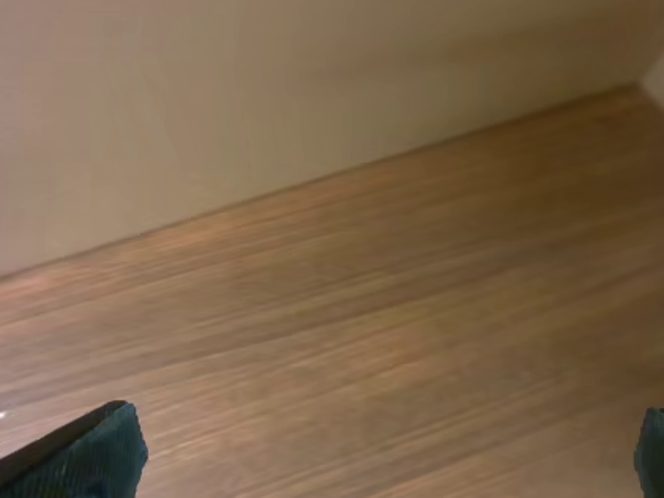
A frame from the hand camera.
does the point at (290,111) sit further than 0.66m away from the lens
No
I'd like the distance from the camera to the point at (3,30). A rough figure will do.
About 0.25m
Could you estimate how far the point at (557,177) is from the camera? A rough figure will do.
About 0.45m
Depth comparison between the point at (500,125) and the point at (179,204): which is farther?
The point at (500,125)
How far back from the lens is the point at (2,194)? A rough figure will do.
About 0.34m
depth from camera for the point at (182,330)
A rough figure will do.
About 0.39m
